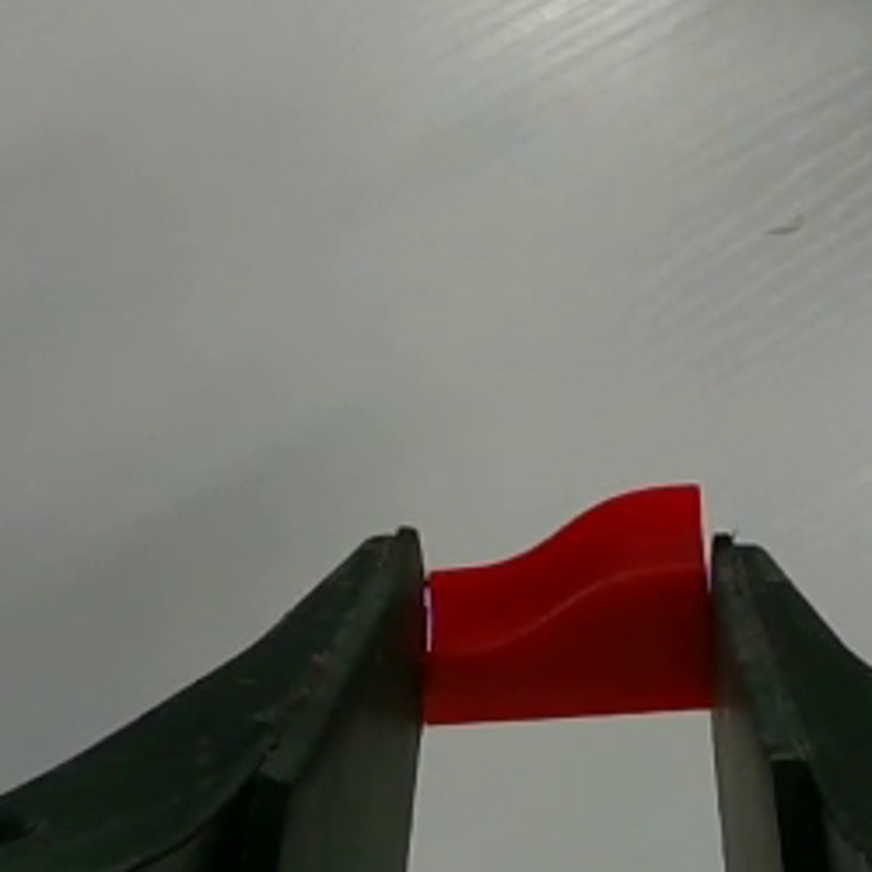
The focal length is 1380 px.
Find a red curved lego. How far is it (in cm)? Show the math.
Pixel: (590, 625)
Opposite edges: (559, 533), (570, 714)
Apparent size = √((570 - 559)² + (714 - 533)²) = 181 px
Physical size ≈ 2.0 cm
Distance = focal length · physical size / apparent size = 1380 · 2.0 / 181 = 15.2 cm
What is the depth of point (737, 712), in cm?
11.3
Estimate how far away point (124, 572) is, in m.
0.312
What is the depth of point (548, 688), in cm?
14.7
